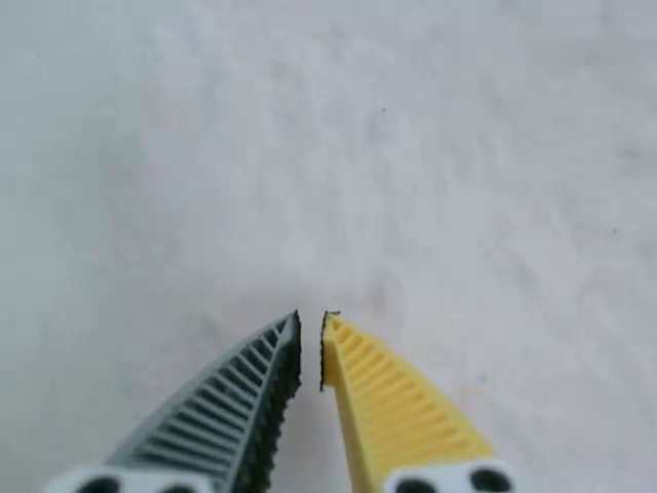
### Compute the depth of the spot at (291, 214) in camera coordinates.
166 mm.

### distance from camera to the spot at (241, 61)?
182 mm.

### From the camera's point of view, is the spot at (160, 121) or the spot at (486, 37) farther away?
The spot at (160, 121).

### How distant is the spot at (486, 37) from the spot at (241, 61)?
91 mm.

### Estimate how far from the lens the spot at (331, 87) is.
171 mm.

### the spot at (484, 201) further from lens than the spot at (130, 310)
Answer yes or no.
No.

